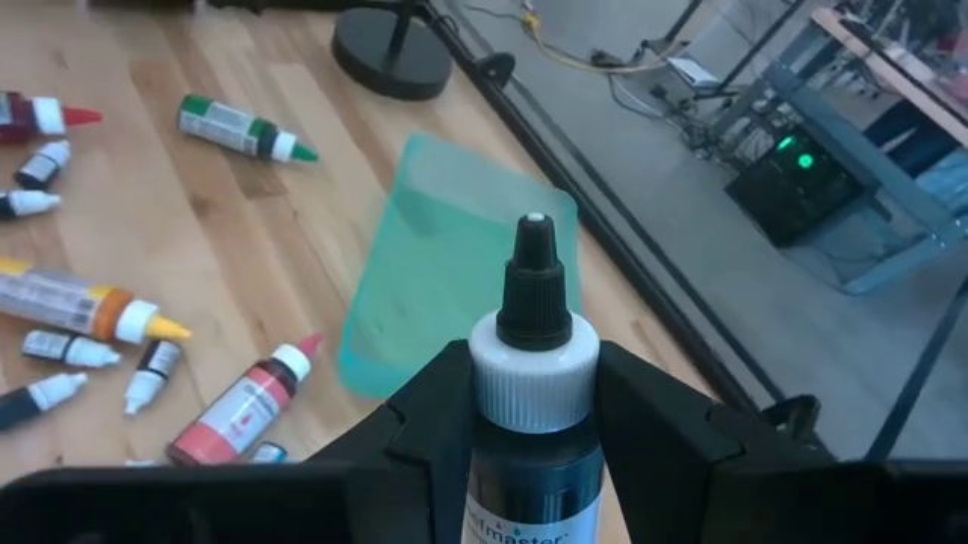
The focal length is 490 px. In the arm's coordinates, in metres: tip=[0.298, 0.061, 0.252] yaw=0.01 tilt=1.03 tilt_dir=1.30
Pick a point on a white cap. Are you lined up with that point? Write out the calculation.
White cap: pixel (531, 363)
Going straight down, the gripper lands at: (532, 358)
Offset right in the image ≈ -0.007 m
Offset up in the image ≈ -0.008 m
Image right, in the arm's axes = (cos(yaw), sin(yaw)) = (cos(0.01), sin(0.01)) = (1.000, 0.010)
Image up, in the arm's axes = (-sin(yaw), cos(yaw)) = (-0.010, 1.000)
Move = offset right × image right + offset up × image up = -0.007 × (1.000, 0.010) + (-0.008) × (-0.010, 1.000) = (-0.007, -0.008) m
Target = tip + move = (0.298, 0.061) + (-0.007, -0.008) = (0.291, 0.053) m
Distance to move = √((-0.007)² + (-0.008)²) = 0.011 m
Lined up (within 0.02 m)? 0.011 < 0.02, so yes
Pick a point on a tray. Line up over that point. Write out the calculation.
Tray: pixel (452, 257)
Going straight down, the gripper lands at: (532, 358)
Offset right in the image ≈ 0.083 m (measured parallel to the ground, though from here the point appears left of the landing spot)
Offset up in the image ≈ 0.252 m
Image right, in the arm's axes = (cos(yaw), sin(yaw)) = (cos(0.01), sin(0.01)) = (1.000, 0.010)
Image up, in the arm's axes = (-sin(yaw), cos(yaw)) = (-0.010, 1.000)
Move = offset right × image right + offset up × image up = 0.083 × (1.000, 0.010) + 0.252 × (-0.010, 1.000) = (0.080, 0.253) m
Target = tip + move = (0.298, 0.061) + (0.080, 0.253) = (0.378, 0.314) m
Distance to move = √(0.080² + 0.253²) = 0.265 m
Lined up to begin with (within 0.02 m)? 0.265 ≥ 0.02, so no
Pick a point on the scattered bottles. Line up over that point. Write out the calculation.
Scattered bottles: pixel (89, 302)
Going straight down, the gripper lands at: (532, 358)
Offset right in the image ≈ -0.171 m
Offset up in the image ≈ 0.114 m
Image right, in the arm's axes = (cos(yaw), sin(yaw)) = (cos(0.01), sin(0.01)) = (1.000, 0.010)
Image up, in the arm's axes = (-sin(yaw), cos(yaw)) = (-0.010, 1.000)
Move = offset right × image right + offset up × image up = -0.171 × (1.000, 0.010) + 0.114 × (-0.010, 1.000) = (-0.172, 0.112) m
Target = tip + move = (0.298, 0.061) + (-0.172, 0.112) = (0.126, 0.173) m
Distance to move = √((-0.172)² + 0.112²) = 0.205 m
Lined up to begin with (within 0.02 m)? 0.205 ≥ 0.02, so no
